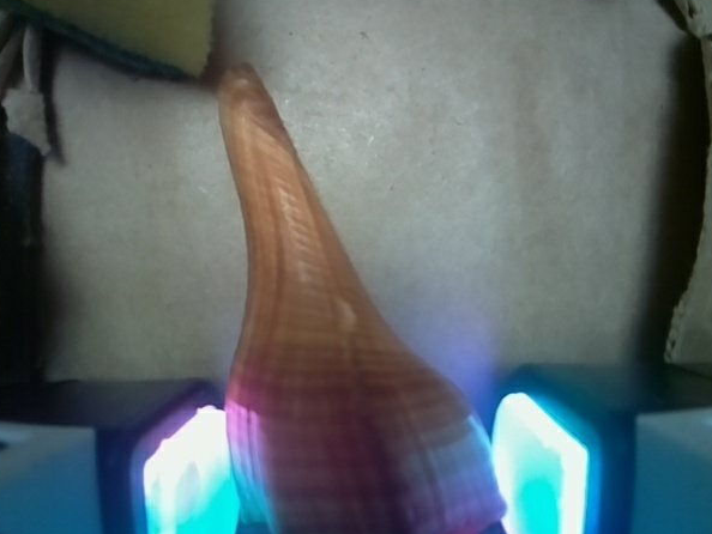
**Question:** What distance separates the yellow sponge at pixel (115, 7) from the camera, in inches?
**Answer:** 1.7 inches.

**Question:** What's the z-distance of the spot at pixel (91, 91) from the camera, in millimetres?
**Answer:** 58 millimetres.

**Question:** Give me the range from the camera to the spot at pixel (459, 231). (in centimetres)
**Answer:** 6.7 centimetres.

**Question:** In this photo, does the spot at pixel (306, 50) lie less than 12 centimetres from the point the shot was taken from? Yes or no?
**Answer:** Yes.

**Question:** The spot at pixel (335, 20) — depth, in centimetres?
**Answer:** 6.4 centimetres.

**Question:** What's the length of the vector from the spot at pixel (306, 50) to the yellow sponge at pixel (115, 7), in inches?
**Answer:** 1.1 inches.

